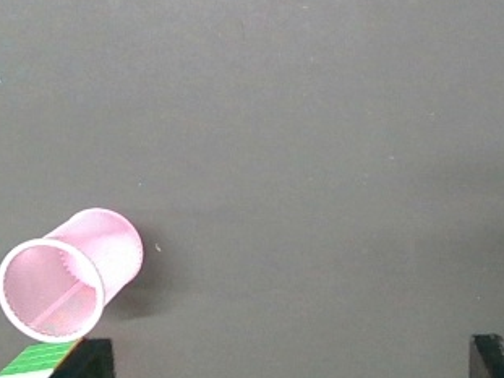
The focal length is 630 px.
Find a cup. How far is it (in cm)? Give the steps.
Pixel: (60, 276)
Endpoints: (15, 325), (123, 217)
Size in pixels = √((123 - 15)² + (325 - 217)²) = 153 px
Actual size ≈ 12.4 cm
Depth = focal length × actual size / size in pixels = 630 × 12.4 / 153 = 51.1 cm
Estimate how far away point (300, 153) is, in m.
0.56
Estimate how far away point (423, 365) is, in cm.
58.9
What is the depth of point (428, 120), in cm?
54.3
